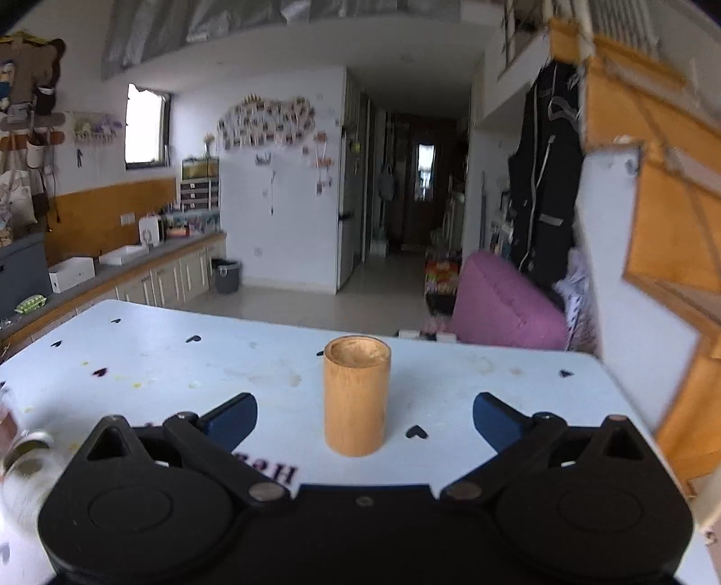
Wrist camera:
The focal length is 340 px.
| depth order the spot at pixel (289, 293) vs the spot at pixel (562, 195) - farther | The spot at pixel (289, 293) |
| the spot at pixel (153, 209) camera distance | 249 centimeters |
| farther target (the spot at pixel (239, 265), the spot at pixel (438, 166)) | The spot at pixel (438, 166) |
| the spot at pixel (200, 164) distance from viewpoint | 251 centimeters |
| distance camera to the spot at pixel (443, 345) | 60 centimeters |
| distance between the spot at pixel (438, 166) and the spot at pixel (239, 265) | 277 centimeters |
